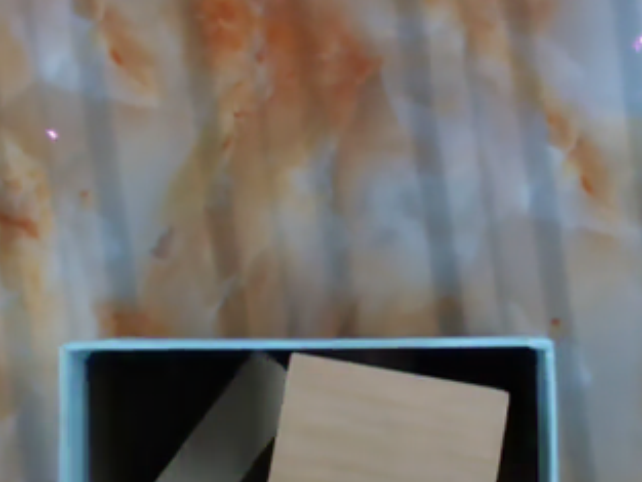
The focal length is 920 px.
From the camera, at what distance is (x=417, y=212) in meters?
0.343

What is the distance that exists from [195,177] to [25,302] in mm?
77

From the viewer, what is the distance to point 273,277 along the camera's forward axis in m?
0.343

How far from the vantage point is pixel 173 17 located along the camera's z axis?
35.1cm

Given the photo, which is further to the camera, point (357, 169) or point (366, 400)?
point (357, 169)

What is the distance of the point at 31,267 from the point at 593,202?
20.9 cm

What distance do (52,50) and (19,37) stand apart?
13 millimetres

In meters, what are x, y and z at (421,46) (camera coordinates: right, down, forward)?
(0.037, -0.072, 0.346)

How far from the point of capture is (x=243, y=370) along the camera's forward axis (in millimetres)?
327

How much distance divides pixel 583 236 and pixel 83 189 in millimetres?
185

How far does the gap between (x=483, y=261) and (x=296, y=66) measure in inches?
3.92

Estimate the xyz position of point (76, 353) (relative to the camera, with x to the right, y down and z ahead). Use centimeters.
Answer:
(-7.4, 3.4, 28.3)

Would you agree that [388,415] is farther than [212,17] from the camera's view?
No

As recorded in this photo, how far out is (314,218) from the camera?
1.129 ft

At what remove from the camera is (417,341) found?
0.291 meters

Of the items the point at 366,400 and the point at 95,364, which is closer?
the point at 366,400

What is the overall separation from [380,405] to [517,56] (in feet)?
0.611

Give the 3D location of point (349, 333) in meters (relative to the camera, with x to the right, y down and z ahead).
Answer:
(0.011, 0.034, 0.341)

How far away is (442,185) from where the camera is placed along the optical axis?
343 millimetres

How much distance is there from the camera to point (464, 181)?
34.3cm

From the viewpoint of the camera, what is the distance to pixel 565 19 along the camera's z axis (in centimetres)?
34.5
